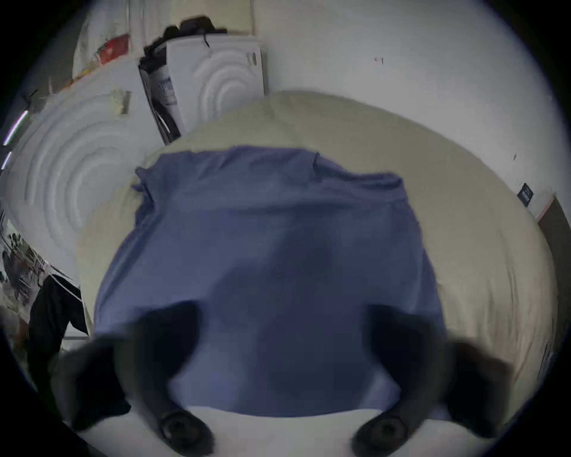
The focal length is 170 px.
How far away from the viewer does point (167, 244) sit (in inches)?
6.35

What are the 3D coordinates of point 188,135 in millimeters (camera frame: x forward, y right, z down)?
(356, -262, -250)

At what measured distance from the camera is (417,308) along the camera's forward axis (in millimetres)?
112

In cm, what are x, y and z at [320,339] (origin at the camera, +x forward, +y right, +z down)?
(10.7, 2.6, 8.2)

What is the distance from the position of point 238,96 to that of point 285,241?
0.802 meters

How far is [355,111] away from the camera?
0.460 metres

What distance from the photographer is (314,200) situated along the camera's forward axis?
0.611 feet

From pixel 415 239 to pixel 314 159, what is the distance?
0.169 m

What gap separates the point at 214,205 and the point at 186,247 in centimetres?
6.1

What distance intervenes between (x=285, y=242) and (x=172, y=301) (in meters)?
0.123

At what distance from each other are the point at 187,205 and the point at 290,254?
149 millimetres

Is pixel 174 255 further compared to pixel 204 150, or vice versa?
pixel 204 150

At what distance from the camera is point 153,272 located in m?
0.141

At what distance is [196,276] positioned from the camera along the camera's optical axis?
5.50 inches

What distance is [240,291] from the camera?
132 mm

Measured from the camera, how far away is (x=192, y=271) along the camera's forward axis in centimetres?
14.3

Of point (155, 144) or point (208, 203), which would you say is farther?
point (155, 144)

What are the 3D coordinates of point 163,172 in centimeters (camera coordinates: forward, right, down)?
(24.1, -22.2, -10.3)

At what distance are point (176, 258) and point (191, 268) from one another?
25mm

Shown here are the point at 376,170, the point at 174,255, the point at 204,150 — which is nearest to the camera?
the point at 174,255

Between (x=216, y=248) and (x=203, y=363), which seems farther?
(x=216, y=248)

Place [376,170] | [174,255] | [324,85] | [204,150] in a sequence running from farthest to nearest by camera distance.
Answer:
[324,85] > [204,150] > [376,170] > [174,255]

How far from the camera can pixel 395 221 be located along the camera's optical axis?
0.549 feet
